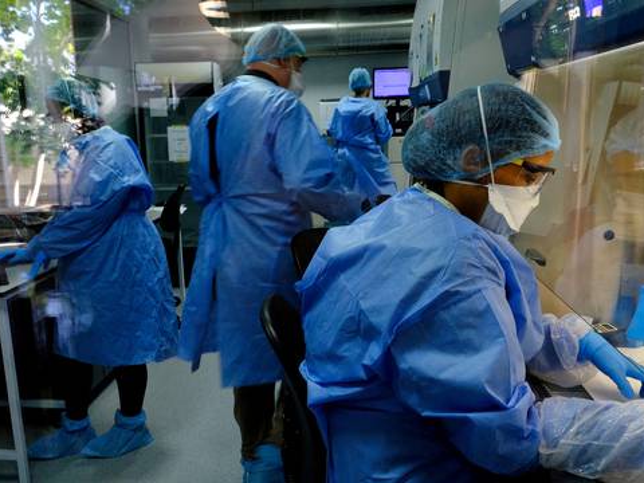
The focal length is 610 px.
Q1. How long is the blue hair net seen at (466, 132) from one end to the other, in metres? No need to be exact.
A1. 0.3m

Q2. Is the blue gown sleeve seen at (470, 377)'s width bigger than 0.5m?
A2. No

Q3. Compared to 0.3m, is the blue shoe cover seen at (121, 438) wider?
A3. No

